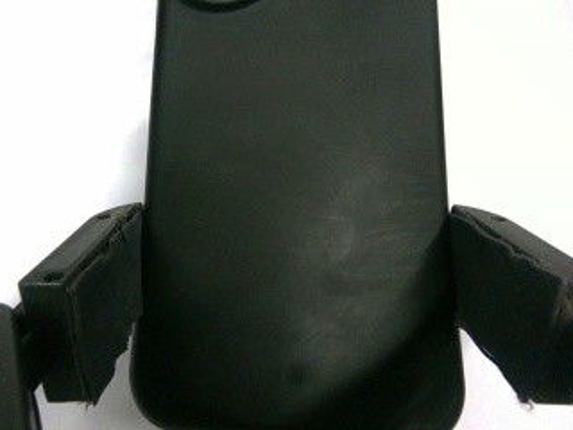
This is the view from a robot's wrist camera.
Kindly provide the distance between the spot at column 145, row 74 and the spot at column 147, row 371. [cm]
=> 12.2 centimeters.
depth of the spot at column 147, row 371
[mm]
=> 79 millimeters.
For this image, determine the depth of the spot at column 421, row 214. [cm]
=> 8.9 centimeters.
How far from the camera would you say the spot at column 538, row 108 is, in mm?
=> 174 millimeters.
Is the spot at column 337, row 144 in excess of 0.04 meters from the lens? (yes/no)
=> Yes.
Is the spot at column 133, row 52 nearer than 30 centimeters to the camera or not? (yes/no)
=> Yes.
